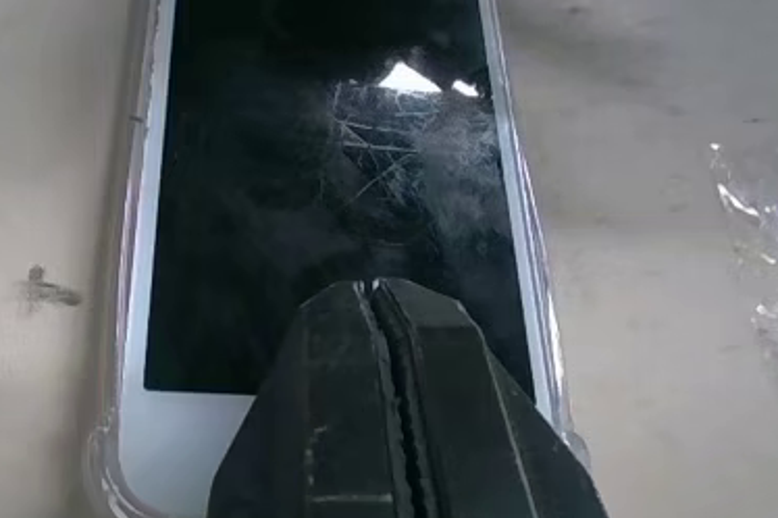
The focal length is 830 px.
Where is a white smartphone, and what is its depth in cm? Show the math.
Pixel: (331, 142)
Edges: (133, 181), (533, 212)
Size in the image = √((533 - 133)² + (212 - 181)²) = 401 px
True size ≈ 5.7 cm
Distance = focal length · true size / size in the image = 830 · 5.7 / 401 = 11.8 cm
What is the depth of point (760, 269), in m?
0.12
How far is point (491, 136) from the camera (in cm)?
12.4
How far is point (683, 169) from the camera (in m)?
0.13
